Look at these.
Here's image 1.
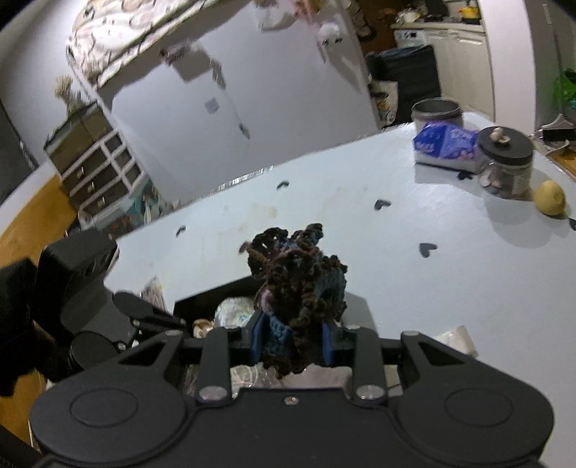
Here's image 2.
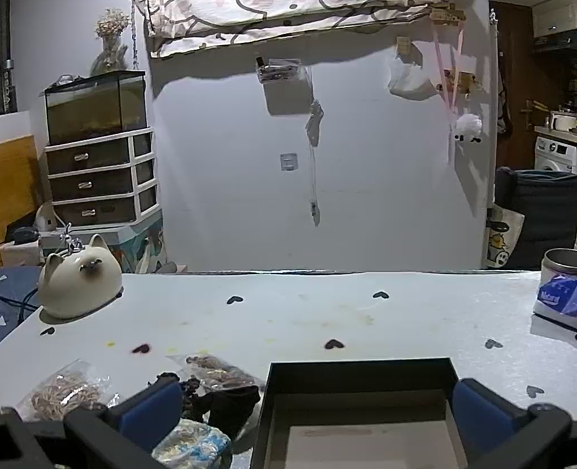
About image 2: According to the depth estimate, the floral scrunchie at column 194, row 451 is 343 millimeters from the camera.
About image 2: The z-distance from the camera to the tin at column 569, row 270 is 619 millimeters.
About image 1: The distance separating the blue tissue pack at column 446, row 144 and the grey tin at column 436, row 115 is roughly 101 millimeters.
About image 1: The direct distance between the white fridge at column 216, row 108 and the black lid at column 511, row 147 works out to 1108 millimeters.
